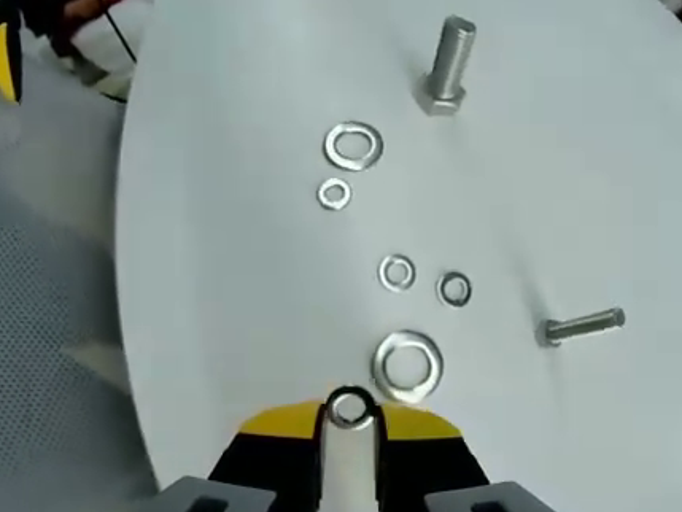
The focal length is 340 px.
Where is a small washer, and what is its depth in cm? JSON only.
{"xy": [350, 128], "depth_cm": 19.4}
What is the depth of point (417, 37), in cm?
22.4
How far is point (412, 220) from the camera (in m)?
0.174
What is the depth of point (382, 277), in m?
0.166
